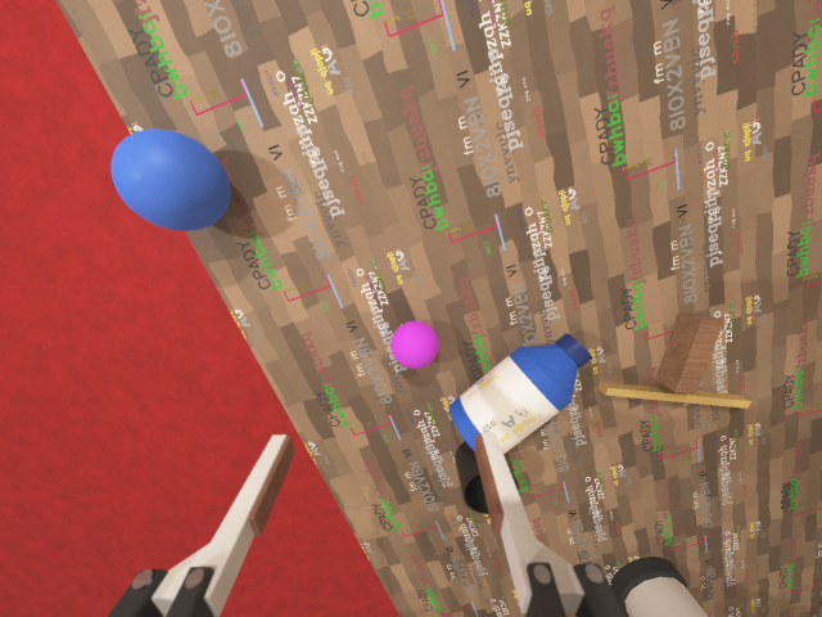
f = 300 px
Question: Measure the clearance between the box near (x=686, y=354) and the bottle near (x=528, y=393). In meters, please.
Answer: ~0.10 metres

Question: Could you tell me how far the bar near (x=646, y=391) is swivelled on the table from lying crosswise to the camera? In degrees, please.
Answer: ~7 deg

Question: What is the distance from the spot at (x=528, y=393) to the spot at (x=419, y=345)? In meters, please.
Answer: ~0.10 metres

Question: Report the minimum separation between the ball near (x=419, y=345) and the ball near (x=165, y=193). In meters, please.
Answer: ~0.16 metres

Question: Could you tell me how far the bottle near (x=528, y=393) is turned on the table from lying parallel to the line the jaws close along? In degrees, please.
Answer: ~43 deg

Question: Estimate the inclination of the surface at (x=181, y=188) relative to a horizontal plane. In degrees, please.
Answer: ~38 deg

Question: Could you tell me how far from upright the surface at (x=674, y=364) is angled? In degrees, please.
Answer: ~0 deg

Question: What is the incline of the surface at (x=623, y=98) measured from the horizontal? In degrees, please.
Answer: ~0 deg

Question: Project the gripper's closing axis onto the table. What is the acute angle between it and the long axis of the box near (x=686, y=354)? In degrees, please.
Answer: ~85 deg

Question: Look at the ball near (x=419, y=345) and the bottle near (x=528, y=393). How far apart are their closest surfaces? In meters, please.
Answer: ~0.05 metres

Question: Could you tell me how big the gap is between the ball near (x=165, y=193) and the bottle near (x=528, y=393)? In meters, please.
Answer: ~0.25 metres

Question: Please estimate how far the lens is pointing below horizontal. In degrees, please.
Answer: ~73 deg

